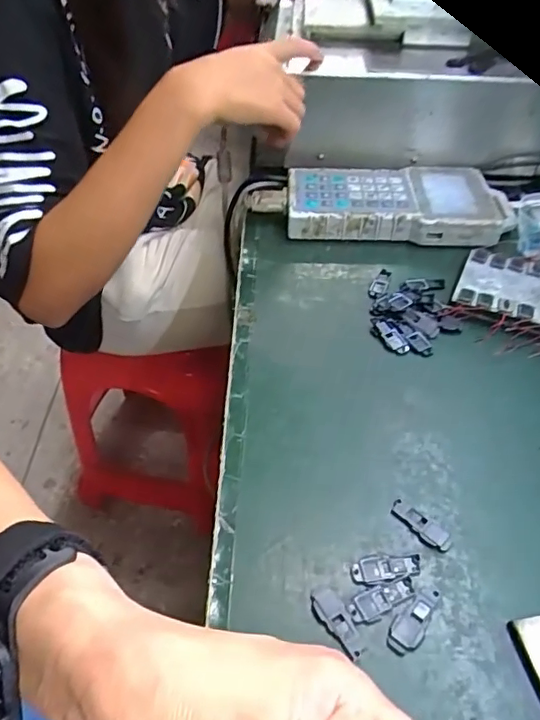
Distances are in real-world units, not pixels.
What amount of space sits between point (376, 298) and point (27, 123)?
35.1 centimetres

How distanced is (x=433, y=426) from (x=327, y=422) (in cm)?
7.4

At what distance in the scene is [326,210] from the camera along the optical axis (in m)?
0.538

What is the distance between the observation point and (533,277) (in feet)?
1.596

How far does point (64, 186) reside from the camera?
542 mm

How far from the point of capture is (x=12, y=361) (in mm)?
1386

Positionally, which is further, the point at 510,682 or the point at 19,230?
the point at 19,230

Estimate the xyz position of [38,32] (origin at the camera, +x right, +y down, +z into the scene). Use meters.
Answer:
(-0.221, -0.313, 0.534)

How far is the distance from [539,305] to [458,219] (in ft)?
0.392

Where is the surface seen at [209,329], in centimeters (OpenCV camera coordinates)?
(-8.2, -4.1, 75.7)

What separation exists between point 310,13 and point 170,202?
0.289 metres

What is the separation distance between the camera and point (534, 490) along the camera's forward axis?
357 mm

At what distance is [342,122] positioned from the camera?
594 millimetres

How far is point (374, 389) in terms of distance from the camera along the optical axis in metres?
0.416

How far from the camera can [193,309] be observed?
28.26 inches

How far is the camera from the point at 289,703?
0.172 meters

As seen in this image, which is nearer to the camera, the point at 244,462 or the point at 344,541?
the point at 344,541

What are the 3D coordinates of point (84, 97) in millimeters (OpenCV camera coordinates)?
(-198, -281, 597)

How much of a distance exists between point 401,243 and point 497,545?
307 millimetres

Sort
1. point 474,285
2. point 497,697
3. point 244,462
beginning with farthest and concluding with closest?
point 474,285 → point 244,462 → point 497,697

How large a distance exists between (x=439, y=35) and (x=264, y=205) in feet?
0.903

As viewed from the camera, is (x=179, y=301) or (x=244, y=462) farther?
(x=179, y=301)

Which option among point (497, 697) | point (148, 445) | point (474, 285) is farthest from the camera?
point (148, 445)
